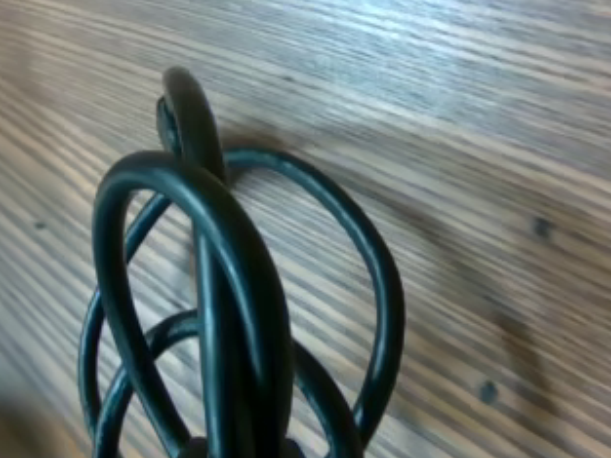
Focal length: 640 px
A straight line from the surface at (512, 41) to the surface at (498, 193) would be 31 millimetres long.
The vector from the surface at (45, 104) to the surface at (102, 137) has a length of 40 millimetres.
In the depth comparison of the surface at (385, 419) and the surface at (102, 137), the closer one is the surface at (385, 419).
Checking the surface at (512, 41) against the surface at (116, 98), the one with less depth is the surface at (512, 41).
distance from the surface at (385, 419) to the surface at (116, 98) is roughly 135 millimetres
